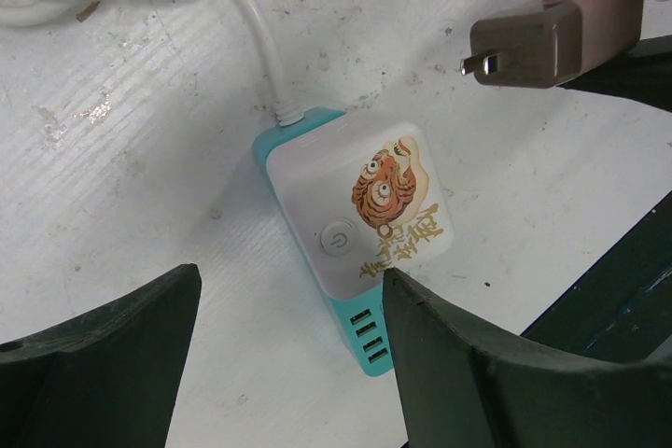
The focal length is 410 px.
If you cut the photo vertically between the teal power strip at [357, 313] and the plug at [540, 42], would the plug at [540, 42] be on the right-hand piece?

Yes

Is the plug at [540, 42] closer to the image's right edge than to its left edge?

Yes

Does the plug at [540, 42] fail to be farther from the lens than the teal power strip at [357, 313]?

Yes

